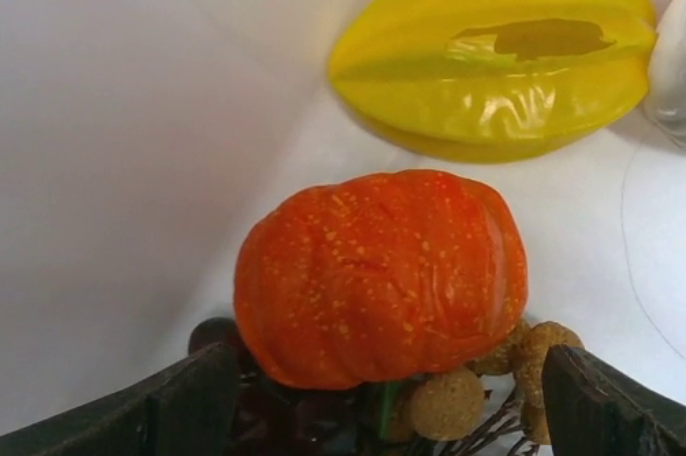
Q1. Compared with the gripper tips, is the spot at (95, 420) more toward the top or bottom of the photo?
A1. Bottom.

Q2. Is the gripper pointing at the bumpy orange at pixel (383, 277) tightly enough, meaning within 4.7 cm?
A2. Yes.

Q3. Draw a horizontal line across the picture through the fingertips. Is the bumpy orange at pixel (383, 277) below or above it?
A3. Above.

